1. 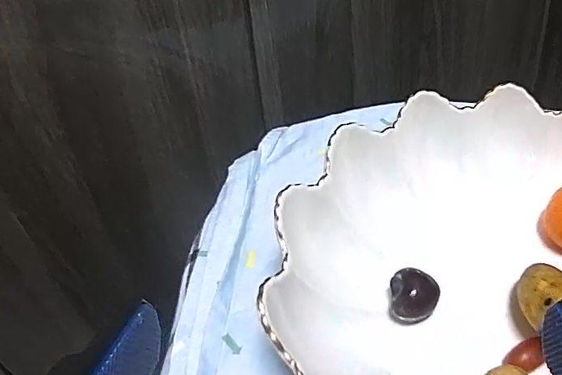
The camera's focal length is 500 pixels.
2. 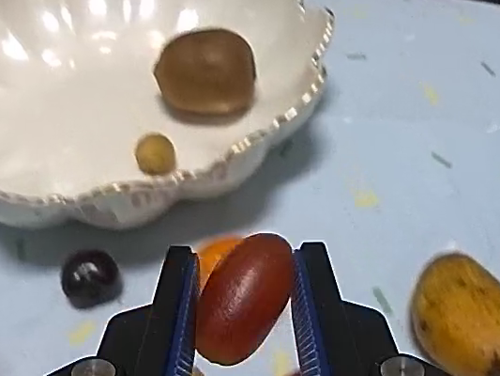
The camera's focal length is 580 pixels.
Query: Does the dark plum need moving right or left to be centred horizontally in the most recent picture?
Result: Right.
